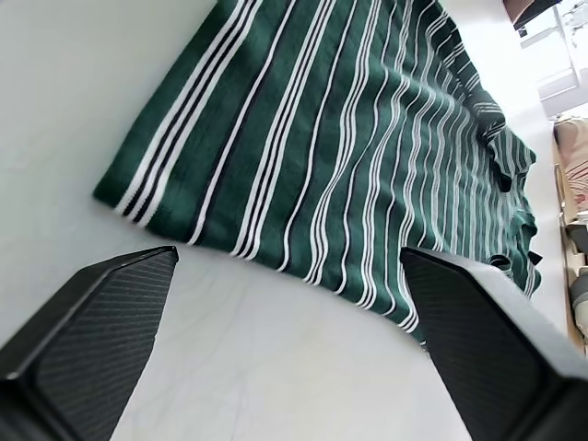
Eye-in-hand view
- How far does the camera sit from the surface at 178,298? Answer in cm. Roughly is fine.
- 10 centimeters.
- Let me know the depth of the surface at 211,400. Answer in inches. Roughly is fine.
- 4 inches.
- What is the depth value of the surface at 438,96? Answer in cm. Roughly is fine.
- 26 centimeters.
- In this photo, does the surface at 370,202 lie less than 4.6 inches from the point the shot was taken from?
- No.
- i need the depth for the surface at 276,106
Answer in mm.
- 142 millimeters.
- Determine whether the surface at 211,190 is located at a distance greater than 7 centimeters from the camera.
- Yes.
